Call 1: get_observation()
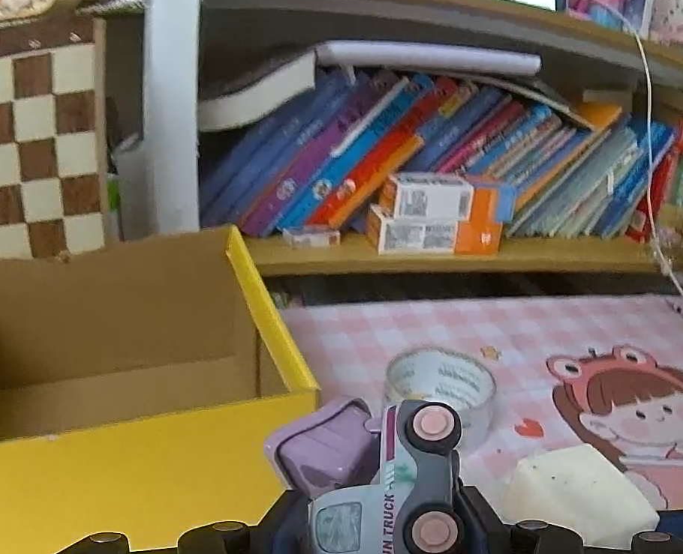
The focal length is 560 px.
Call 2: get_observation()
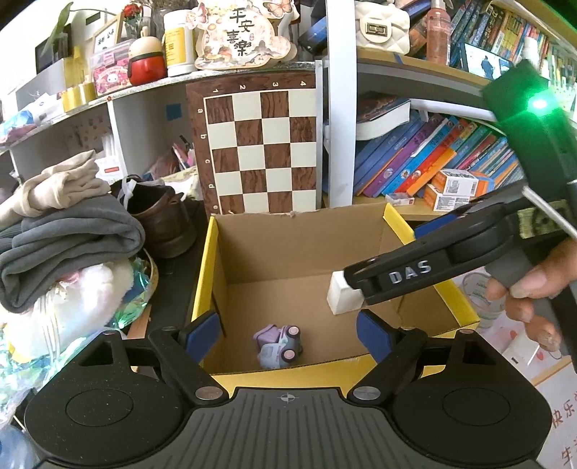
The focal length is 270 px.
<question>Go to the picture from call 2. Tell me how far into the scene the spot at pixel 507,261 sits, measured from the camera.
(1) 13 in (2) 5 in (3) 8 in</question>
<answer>2</answer>
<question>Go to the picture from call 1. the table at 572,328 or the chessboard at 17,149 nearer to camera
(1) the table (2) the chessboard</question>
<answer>2</answer>
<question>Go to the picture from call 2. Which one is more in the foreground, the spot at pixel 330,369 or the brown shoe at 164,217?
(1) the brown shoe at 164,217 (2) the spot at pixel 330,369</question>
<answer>2</answer>
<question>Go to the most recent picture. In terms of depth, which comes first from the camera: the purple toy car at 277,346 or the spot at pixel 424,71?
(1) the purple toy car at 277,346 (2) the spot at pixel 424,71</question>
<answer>1</answer>
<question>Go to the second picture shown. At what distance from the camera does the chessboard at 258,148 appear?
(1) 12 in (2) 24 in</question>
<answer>1</answer>
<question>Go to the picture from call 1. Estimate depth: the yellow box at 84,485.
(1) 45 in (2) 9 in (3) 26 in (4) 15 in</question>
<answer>2</answer>
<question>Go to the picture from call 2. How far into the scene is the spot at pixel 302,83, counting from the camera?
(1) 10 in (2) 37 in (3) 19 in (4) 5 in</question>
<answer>1</answer>
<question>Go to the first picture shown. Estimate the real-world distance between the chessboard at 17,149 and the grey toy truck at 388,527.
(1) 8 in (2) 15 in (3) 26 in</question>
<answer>2</answer>
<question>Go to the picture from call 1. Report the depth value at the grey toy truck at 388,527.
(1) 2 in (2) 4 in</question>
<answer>2</answer>
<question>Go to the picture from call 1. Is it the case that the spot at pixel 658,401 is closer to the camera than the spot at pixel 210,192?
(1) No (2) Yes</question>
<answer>2</answer>
